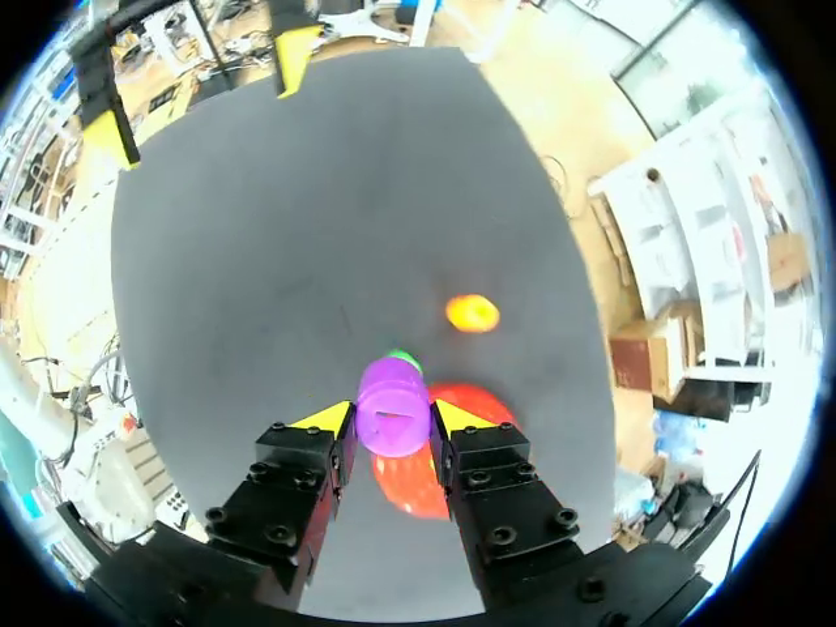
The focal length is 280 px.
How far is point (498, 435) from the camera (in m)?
0.092
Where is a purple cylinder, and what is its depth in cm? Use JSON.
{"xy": [393, 397], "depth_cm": 11.6}
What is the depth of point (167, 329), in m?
0.259
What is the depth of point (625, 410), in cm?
117.9
